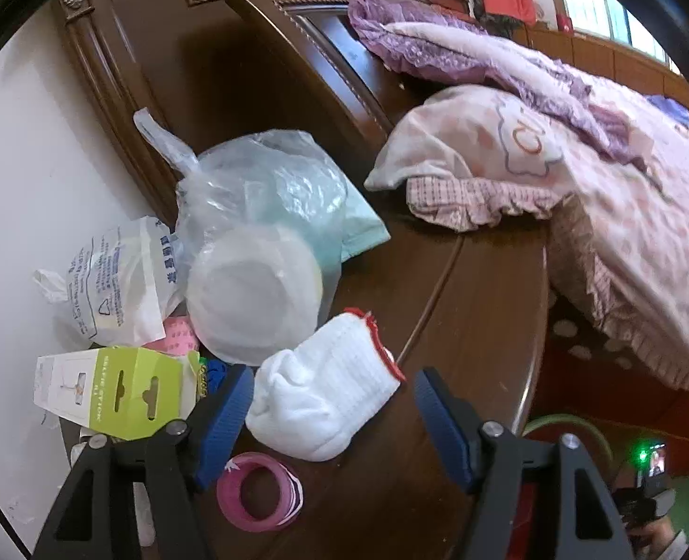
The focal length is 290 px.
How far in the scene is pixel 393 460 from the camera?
124 mm

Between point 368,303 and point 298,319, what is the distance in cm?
5.4

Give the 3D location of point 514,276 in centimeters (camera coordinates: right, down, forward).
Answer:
(12.1, -0.4, 18.0)

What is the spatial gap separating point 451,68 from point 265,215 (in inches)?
14.37

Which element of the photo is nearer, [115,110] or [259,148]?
[259,148]

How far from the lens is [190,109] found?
0.909 feet

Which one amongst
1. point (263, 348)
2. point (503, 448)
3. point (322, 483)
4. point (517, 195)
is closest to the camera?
point (503, 448)

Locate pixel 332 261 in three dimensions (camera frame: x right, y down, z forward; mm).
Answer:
(-7, -11, 173)

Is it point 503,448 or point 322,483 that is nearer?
point 503,448

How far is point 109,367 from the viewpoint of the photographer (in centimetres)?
11.7

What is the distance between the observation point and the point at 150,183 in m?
0.269

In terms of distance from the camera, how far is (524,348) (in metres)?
0.145

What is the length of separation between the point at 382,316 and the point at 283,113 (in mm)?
280

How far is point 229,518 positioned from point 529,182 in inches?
13.79

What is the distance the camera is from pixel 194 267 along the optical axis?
0.613ft

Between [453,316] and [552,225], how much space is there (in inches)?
5.75

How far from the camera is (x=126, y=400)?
0.341ft

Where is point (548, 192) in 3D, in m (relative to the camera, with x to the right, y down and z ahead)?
(0.184, -0.081, 0.204)

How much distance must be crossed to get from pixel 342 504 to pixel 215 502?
7.8cm

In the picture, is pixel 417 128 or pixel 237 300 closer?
pixel 237 300

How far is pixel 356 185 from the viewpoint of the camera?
12.92 inches

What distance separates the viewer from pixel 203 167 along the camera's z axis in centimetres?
17.5

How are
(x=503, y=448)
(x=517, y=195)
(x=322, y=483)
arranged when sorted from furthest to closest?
1. (x=517, y=195)
2. (x=322, y=483)
3. (x=503, y=448)
